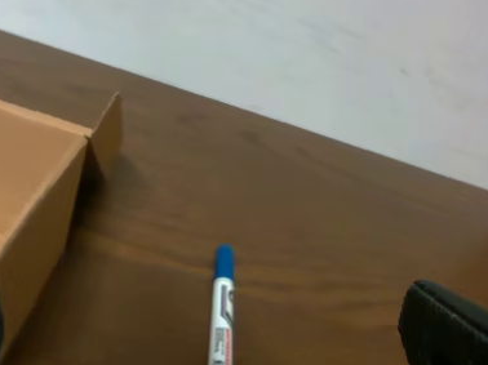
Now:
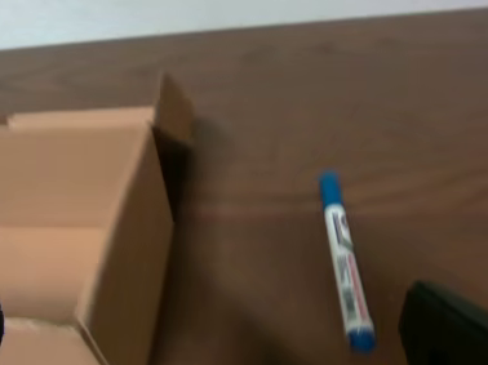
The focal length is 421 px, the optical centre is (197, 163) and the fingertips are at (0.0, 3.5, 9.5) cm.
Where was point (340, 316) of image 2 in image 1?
out of view
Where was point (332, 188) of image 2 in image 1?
[227, 262]
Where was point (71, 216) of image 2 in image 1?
out of view
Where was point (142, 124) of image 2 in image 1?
[80, 137]
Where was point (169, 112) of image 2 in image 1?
[103, 138]
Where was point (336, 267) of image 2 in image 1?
[212, 337]
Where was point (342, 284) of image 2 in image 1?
[214, 354]
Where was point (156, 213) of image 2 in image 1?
[58, 230]
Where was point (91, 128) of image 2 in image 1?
[25, 121]
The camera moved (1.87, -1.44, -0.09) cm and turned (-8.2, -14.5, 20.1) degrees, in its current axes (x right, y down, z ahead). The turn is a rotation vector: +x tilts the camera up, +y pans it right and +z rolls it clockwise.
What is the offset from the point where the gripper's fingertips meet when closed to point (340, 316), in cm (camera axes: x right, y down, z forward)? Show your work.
In image 1: out of view, so can't triangulate
Depth by eye: about 25.4 cm
Right of the camera: about 8.7 cm
Down from the camera: about 9.4 cm
From the fingertips = (right, down, depth) - fingertips = (8.7, 9.4, 25.4) - (0.0, 3.5, 9.5) = (8.7, 5.9, 15.9) cm
Between the fingers? no
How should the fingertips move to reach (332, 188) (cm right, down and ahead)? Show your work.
In image 1: (227, 262)
Lens distortion: small
Corrected for the turn = (227, 262) rotated by (8.2, 14.5, -20.1) degrees = (358, 169)
Disparity in x = 358 - 332 = 26 px
Pixels from centre = 358 - 197 = 161 px
Depth = (focal length * move right - pixels from centre * move ahead) / disparity = (421 * 1.87 - 161 * (-0.09)) / 26 = (787.27 - (-14.49)) / 26 = 801.76 / 26 = 30.8 cm
Right of the camera = (x - centre x) * depth / focal length = (332 - 197) * 30.8 / 421 = 9.9 cm
Down from the camera = (y - centre y) * depth / focal length = (188 - 163) * 30.8 / 421 = 1.8 cm
From the fingertips = (right, down, depth) - fingertips = (9.9, 1.8, 30.8) - (0.0, 3.5, 9.5) = (9.9, -1.7, 21.3) cm
Between the fingers? no
